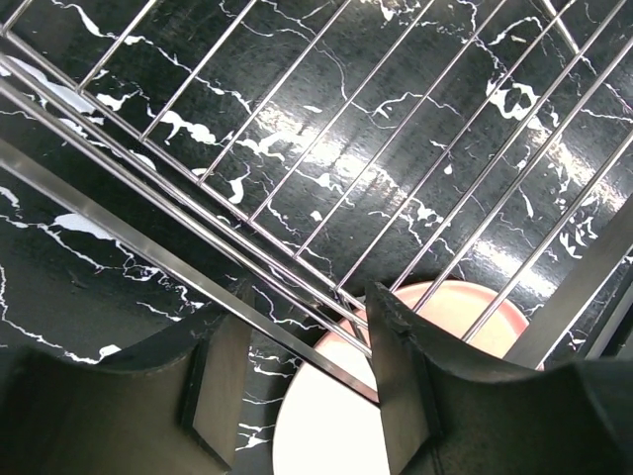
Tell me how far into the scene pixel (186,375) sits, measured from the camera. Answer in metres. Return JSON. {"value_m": 0.068}
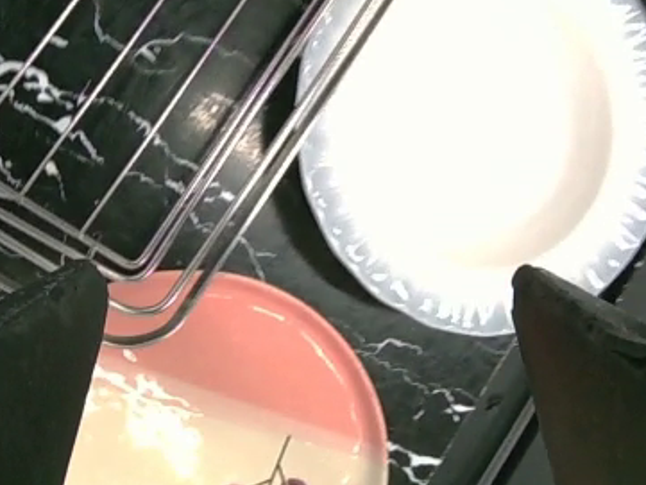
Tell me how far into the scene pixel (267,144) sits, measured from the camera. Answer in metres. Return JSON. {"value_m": 0.351}
